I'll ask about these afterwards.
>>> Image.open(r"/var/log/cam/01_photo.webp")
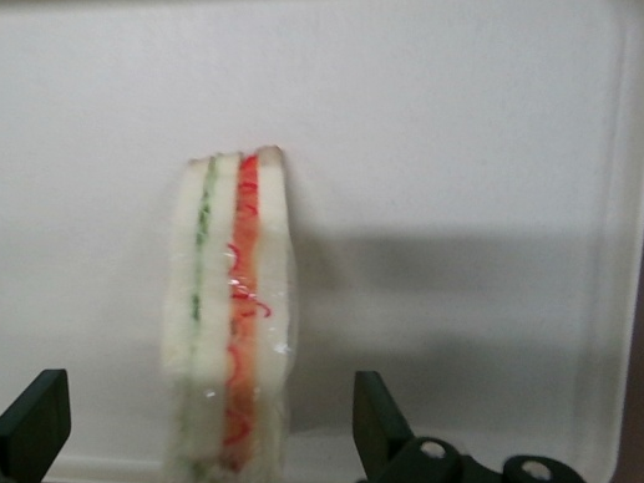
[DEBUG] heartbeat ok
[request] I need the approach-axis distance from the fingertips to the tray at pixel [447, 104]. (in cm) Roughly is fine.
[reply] 8 cm
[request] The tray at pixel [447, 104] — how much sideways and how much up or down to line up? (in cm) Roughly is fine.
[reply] right by 10 cm, up by 10 cm
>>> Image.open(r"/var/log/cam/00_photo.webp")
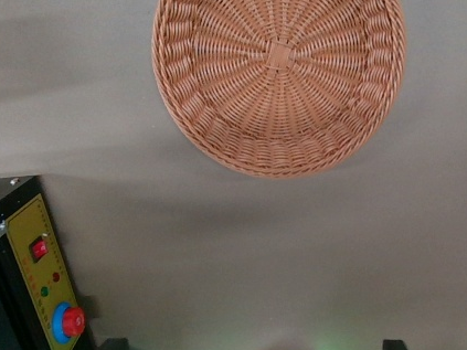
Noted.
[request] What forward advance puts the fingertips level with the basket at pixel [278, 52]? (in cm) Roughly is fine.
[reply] 40 cm
